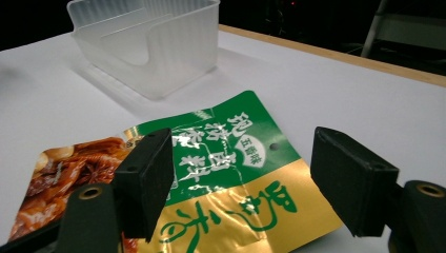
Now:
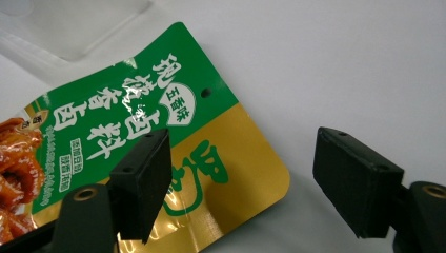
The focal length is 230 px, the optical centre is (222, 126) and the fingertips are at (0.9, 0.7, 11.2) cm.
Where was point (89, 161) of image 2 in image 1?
[182, 182]
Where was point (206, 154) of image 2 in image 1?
[278, 190]
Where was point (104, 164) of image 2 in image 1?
[195, 186]
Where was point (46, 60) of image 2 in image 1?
[130, 95]
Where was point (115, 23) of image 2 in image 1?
[190, 77]
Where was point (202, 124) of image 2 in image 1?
[273, 169]
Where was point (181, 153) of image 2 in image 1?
[257, 187]
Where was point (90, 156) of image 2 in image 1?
[183, 178]
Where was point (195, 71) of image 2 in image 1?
[263, 129]
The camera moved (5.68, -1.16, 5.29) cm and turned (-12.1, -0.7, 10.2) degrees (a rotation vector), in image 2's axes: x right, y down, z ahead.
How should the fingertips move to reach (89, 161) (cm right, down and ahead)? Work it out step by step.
Same point in image 1: (182, 182)
Lens distortion: small
Corrected for the turn = (182, 182) rotated by (12.1, 0.7, -10.2) degrees = (192, 138)
Shift in x = 192 − 89 = 103 px
Pixels from centre = 192 − 222 = -30 px
Depth = (focal length × move right − pixels from centre × move ahead) / shift = (230 × 5.68 − (-30) × 5.29) / 103 = (1306.4 − (-158.7)) / 103 = 1465.1 / 103 = 14.2 cm
Right of the camera = (x − centre x) × depth / focal length = (89 − 222) × 14.2 / 230 = -8.2 cm
Down from the camera = (y − centre y) × depth / focal length = (161 − 126) × 14.2 / 230 = 2.2 cm
Offset = (right, down, depth) − fingertips = (-8.2, 2.2, 14.2) − (0.9, 0.7, 11.2) = (-9.1, 1.5, 3.0) cm
Would the fingertips close on that exact spot? no
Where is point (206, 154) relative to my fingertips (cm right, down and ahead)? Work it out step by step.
Same point in image 1: (278, 190)
Lens distortion: small
Corrected for the turn = (278, 190) rotated by (12.1, 0.7, -10.2) degrees = (285, 130)
Shift in x = 285 − 206 = 79 px
Pixels from centre = 285 − 222 = 63 px
Depth = (focal length × move right − pixels from centre × move ahead) / shift = (230 × 5.68 − 63 × 5.29) / 79 = (1306.4 − 333.27) / 79 = 973.13 / 79 = 12.3 cm
Right of the camera = (x − centre x) × depth / focal length = (206 − 222) × 12.3 / 230 = -0.9 cm
Down from the camera = (y − centre y) × depth / focal length = (154 − 126) × 12.3 / 230 = 1.5 cm
Offset = (right, down, depth) − fingertips = (-0.9, 1.5, 12.3) − (0.9, 0.7, 11.2) = (-1.8, 0.8, 1.1) cm
Would the fingertips close on that exact spot? maybe
